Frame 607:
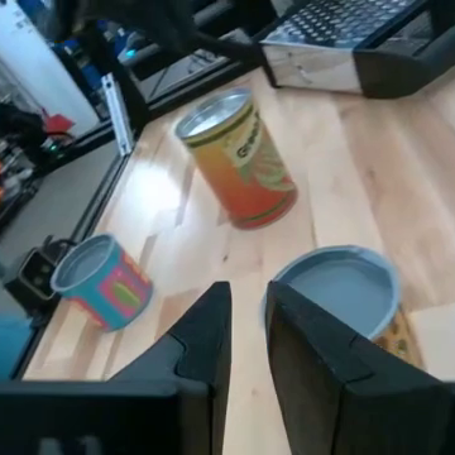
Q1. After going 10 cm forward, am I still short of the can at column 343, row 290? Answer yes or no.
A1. No

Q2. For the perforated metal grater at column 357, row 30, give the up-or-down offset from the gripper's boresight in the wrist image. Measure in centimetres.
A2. Up by 10.3 cm

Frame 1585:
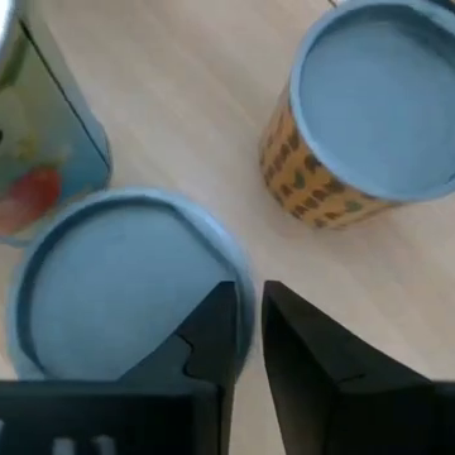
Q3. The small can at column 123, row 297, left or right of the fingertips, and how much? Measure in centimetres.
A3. Left by 3.4 cm

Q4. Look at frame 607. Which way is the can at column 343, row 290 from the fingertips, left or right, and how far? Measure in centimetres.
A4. Right by 5.3 cm

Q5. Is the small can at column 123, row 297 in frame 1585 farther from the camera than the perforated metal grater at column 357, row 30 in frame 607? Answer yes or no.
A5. No

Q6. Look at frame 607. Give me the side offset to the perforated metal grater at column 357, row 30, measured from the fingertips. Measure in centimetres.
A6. Right by 14.4 cm

